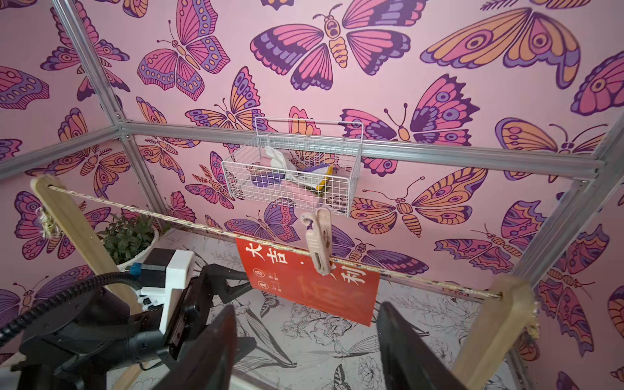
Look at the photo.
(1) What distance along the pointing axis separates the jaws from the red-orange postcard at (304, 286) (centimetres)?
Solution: 9.9 cm
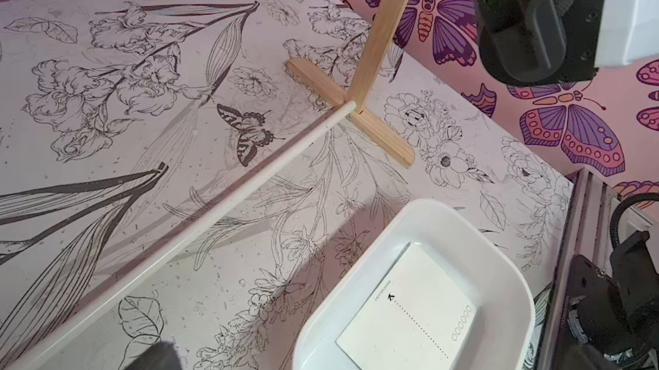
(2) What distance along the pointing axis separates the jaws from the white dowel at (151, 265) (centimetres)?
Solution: 18.9 cm
